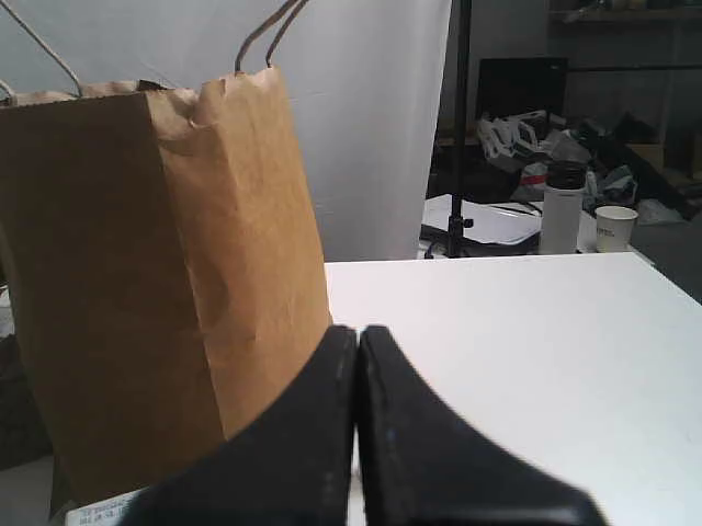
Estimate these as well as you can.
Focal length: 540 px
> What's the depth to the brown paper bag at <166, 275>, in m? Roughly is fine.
0.26 m.
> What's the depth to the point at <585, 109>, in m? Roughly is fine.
3.66 m.
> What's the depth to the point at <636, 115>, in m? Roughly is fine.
3.58 m.
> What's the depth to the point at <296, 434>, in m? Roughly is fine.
0.07 m.
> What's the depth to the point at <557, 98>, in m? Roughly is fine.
3.68 m.
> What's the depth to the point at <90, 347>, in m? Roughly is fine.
0.27 m.
